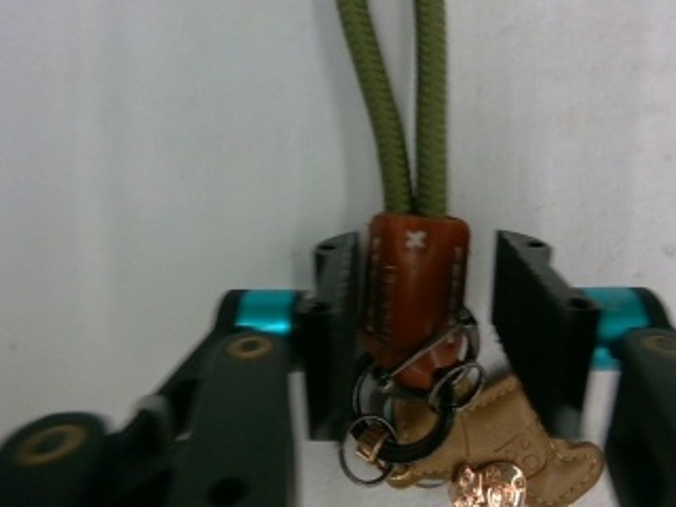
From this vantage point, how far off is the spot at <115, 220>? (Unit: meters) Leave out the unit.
0.114
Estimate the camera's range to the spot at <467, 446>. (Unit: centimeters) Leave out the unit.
10.9
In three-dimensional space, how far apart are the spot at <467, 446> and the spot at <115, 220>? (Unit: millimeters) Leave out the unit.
100
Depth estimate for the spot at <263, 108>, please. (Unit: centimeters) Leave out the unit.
10.9
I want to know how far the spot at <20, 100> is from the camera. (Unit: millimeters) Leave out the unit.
112
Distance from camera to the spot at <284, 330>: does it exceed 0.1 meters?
Nope
